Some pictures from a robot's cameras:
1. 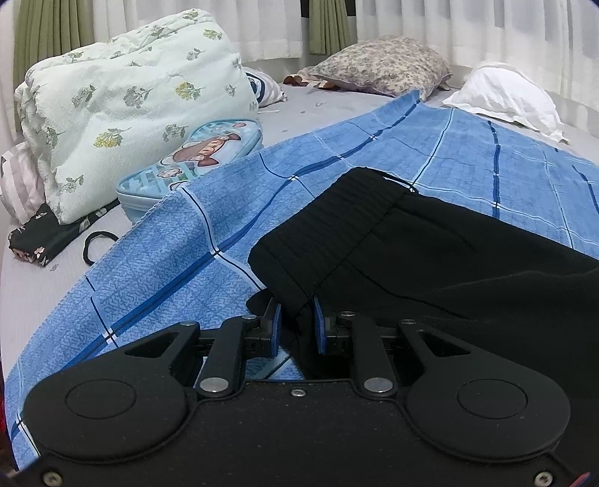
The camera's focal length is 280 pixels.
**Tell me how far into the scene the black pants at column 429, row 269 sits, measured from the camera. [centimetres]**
16.9 centimeters

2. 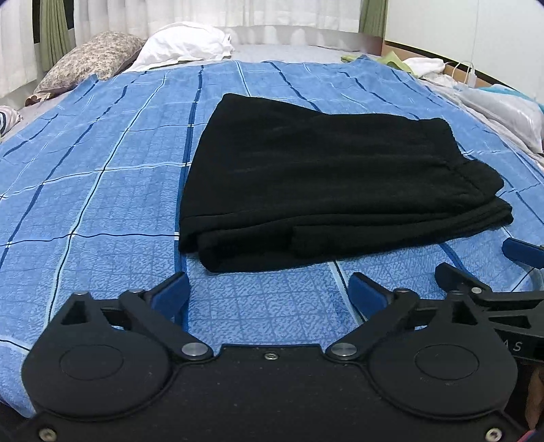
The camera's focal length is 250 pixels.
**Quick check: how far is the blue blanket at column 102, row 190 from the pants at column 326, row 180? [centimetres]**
22.4 centimeters

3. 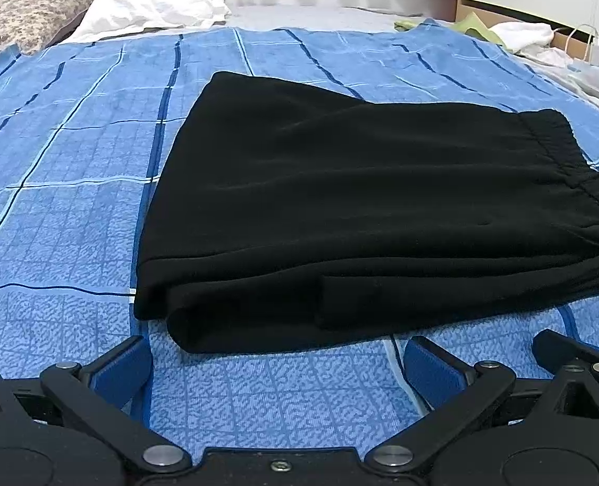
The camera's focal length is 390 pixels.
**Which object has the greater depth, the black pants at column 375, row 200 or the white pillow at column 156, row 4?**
The white pillow

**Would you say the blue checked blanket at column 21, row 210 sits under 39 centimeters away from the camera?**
Yes

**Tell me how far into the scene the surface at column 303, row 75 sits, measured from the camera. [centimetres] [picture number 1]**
116.4 centimeters

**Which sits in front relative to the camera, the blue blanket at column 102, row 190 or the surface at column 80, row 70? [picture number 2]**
The blue blanket at column 102, row 190

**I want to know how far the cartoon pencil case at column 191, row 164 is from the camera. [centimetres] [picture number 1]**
25.2 centimeters

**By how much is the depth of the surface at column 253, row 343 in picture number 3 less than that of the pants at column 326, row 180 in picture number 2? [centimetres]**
6.4 centimeters

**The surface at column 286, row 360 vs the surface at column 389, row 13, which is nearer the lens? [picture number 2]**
The surface at column 286, row 360

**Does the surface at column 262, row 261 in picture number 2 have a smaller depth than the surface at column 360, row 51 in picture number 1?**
Yes

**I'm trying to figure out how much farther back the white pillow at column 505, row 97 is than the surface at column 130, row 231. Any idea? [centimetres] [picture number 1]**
43.1 centimeters

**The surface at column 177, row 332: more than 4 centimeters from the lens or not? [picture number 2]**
Yes

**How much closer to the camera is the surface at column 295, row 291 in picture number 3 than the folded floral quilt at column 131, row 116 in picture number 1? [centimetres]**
18.3 centimeters

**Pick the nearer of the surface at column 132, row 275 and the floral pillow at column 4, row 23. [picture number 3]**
The surface at column 132, row 275

